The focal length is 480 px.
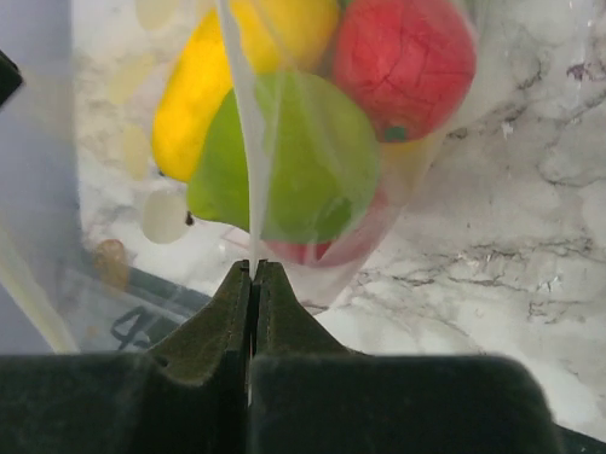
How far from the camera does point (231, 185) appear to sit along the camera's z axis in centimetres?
19.0

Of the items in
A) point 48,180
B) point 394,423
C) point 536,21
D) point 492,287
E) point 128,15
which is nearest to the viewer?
point 394,423

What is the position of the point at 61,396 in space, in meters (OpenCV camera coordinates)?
(-0.016, 0.012, 0.032)

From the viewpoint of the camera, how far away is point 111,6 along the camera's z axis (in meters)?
0.484

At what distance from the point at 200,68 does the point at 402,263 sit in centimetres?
20.5

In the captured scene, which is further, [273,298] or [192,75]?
[192,75]

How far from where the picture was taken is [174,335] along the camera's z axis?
89mm

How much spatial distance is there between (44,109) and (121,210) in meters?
0.184

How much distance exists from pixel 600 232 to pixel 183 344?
0.262m

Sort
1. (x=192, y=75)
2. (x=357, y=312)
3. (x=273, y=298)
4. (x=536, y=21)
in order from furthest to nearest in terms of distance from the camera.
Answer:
(x=357, y=312) → (x=536, y=21) → (x=192, y=75) → (x=273, y=298)

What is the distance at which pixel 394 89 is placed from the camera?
196 millimetres

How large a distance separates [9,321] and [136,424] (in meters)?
0.664

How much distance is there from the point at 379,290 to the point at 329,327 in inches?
2.30

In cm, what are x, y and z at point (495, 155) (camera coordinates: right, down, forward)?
(11.7, -4.4, 29.3)

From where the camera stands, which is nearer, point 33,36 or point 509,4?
point 509,4

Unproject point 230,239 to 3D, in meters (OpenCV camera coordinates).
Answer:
(-0.067, 0.011, 0.434)

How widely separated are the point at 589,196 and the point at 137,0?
43.4 cm

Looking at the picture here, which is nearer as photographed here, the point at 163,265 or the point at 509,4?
the point at 509,4

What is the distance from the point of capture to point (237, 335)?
8.9 centimetres

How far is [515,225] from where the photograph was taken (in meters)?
0.293

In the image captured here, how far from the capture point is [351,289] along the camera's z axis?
0.368m

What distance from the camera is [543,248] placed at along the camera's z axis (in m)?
0.286

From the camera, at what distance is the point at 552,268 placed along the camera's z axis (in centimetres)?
28.5
